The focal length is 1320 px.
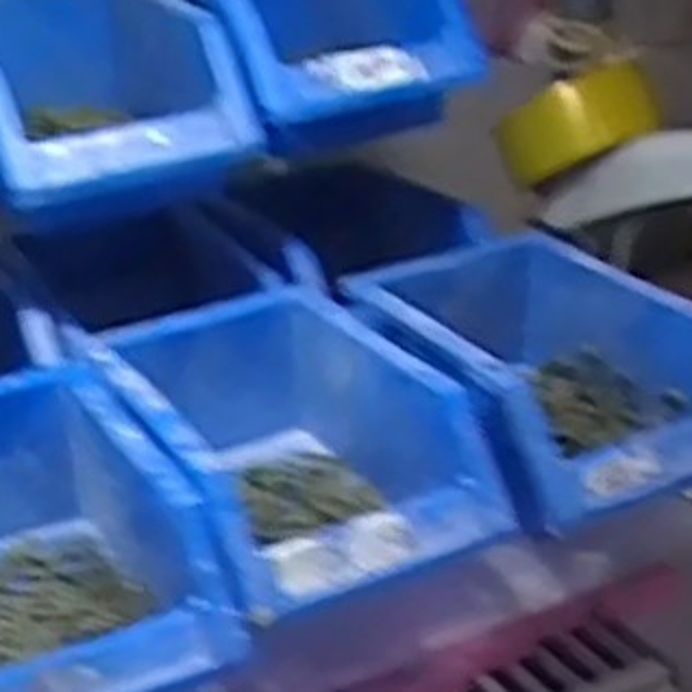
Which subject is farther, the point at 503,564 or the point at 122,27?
the point at 122,27

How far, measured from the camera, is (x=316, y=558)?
1.665 feet

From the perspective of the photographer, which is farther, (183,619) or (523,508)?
(523,508)

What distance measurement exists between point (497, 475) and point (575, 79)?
337 mm

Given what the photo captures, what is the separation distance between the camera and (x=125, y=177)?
0.611m

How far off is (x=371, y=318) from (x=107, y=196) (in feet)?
0.448

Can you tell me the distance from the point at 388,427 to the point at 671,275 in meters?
0.276

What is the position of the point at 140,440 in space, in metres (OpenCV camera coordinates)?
(-0.082, 0.038, 0.525)

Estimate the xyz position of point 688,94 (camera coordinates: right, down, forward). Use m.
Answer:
(0.251, -0.183, 0.993)

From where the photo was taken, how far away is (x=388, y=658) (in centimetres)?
52.8

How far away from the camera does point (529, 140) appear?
32.92 inches

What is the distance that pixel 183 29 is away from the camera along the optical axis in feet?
2.148

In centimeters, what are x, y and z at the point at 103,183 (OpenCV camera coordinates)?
(-11.1, -7.4, 60.8)

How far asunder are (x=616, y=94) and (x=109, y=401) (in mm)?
385

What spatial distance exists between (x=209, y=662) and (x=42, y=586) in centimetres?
10.7

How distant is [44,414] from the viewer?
1.934 feet

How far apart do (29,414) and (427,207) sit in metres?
0.285

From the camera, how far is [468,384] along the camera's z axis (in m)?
0.565

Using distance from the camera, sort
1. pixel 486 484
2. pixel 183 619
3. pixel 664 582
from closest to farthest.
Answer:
1. pixel 183 619
2. pixel 486 484
3. pixel 664 582

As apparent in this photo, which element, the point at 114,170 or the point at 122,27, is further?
the point at 122,27

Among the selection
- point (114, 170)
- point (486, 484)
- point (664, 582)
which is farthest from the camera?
point (664, 582)

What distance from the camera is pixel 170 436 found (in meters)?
0.528

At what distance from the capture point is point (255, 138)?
62.6 centimetres
